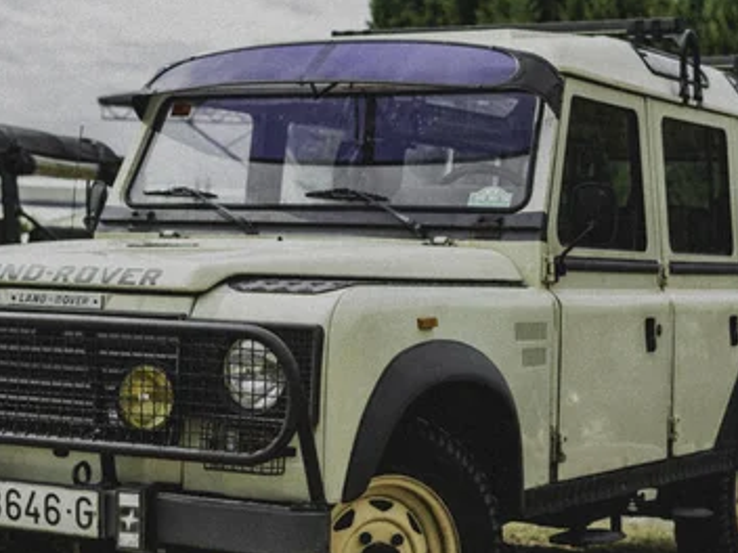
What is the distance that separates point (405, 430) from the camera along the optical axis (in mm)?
5554

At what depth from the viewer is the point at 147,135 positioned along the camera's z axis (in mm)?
7085

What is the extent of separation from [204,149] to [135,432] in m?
1.89

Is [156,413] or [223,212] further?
[223,212]

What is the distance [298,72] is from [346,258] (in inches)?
53.9

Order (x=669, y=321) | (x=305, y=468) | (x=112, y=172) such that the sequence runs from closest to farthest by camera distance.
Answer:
(x=305, y=468) → (x=669, y=321) → (x=112, y=172)

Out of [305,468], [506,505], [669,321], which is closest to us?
[305,468]

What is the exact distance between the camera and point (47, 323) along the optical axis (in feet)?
17.4

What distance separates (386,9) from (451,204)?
1345 cm

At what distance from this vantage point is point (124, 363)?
527cm

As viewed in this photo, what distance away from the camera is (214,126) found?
692cm

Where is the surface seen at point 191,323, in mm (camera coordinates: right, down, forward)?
(-500, 133, 5012)

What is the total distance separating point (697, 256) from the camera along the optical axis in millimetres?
7819

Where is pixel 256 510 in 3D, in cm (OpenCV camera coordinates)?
(-32, 66, 503)

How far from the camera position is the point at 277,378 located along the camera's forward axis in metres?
5.04

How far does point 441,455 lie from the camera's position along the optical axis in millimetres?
5631

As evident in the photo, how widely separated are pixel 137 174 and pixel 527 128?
5.23ft

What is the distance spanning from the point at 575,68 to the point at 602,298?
882 mm

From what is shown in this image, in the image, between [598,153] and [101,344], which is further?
[598,153]

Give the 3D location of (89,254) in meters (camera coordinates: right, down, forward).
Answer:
(-0.89, -0.07, 5.66)

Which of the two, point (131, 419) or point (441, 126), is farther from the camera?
point (441, 126)

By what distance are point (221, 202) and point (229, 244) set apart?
0.53 meters

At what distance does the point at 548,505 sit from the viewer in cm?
641
